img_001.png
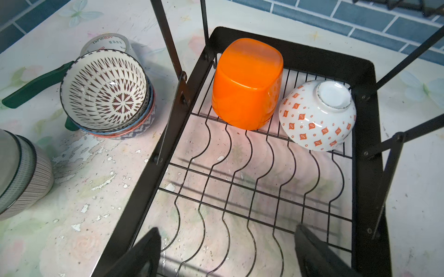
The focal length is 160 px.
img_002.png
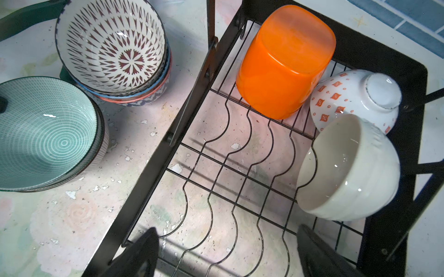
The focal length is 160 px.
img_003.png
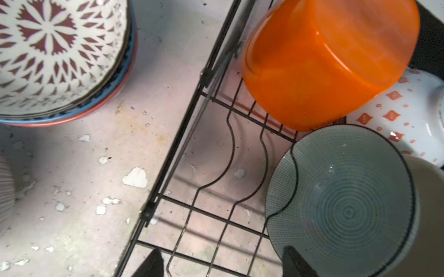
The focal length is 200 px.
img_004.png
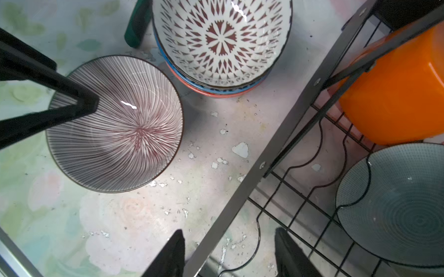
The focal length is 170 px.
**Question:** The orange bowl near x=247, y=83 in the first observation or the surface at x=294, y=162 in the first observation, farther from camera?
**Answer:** surface at x=294, y=162 in the first observation

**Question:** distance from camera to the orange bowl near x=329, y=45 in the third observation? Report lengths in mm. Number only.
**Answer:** 119

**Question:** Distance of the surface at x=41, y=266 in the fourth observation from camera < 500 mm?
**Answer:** yes

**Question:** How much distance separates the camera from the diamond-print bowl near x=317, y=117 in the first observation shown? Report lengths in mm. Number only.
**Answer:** 221

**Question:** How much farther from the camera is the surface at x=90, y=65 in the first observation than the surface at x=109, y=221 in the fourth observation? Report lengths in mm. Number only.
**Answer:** 37

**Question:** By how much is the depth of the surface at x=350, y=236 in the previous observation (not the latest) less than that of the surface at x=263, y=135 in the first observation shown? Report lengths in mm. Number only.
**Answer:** 156

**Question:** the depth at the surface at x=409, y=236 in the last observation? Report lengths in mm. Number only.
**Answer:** 136

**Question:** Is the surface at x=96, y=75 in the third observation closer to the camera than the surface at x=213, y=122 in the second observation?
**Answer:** yes

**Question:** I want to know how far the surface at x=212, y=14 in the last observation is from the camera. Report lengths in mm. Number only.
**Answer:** 177

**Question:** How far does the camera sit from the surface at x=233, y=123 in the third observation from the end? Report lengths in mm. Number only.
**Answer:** 250

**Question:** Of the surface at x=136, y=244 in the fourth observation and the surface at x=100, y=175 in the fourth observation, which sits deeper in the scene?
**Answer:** surface at x=136, y=244 in the fourth observation

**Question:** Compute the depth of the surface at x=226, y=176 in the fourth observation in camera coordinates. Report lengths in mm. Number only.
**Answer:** 208

